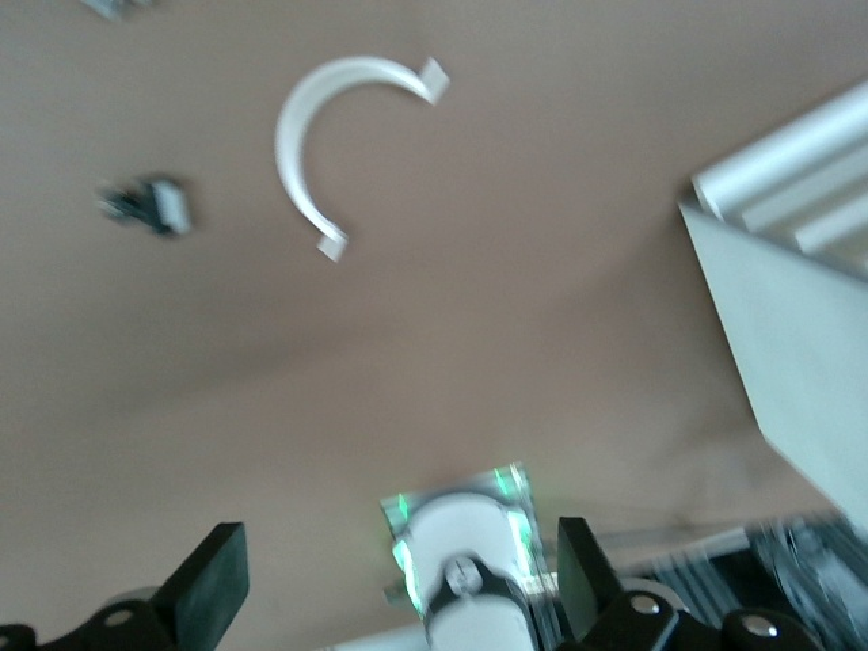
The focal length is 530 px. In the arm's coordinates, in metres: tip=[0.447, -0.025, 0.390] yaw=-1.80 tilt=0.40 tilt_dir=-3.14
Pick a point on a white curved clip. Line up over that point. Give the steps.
White curved clip: pixel (339, 75)
Going straight down, the gripper lands at: (385, 209)
Offset right in the image ≈ -0.032 m
Offset up in the image ≈ 0.120 m
Image right, in the arm's axes = (cos(yaw), sin(yaw)) = (cos(-1.80), sin(-1.80)) = (-0.227, -0.974)
Image up, in the arm's axes = (-sin(yaw), cos(yaw)) = (0.974, -0.227)
Move = offset right * image right + offset up * image up = -0.032 * (-0.227, -0.974) + 0.120 * (0.974, -0.227) = (0.124, 0.004) m
Target = tip + move = (0.447, -0.025) + (0.124, 0.004) = (0.571, -0.021) m
Length of the move = sqrt(0.124^2 + 0.004^2) = 0.124 m
Lined up already (within 0.02 m)? 0.124 >= 0.02, so no
